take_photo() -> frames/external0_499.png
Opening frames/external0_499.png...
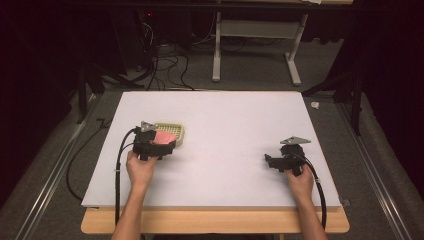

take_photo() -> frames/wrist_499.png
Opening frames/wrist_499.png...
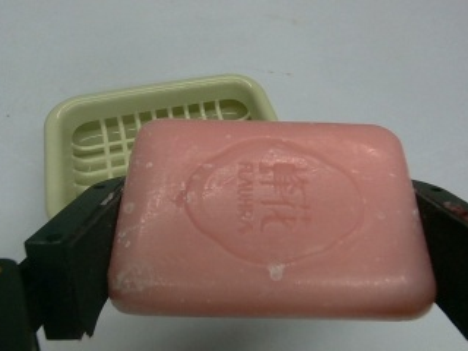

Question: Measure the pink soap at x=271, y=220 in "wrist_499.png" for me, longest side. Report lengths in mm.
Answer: About 73mm

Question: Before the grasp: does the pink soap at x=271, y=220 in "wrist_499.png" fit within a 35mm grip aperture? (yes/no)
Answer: No

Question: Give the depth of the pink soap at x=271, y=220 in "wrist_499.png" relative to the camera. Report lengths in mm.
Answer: About 74mm

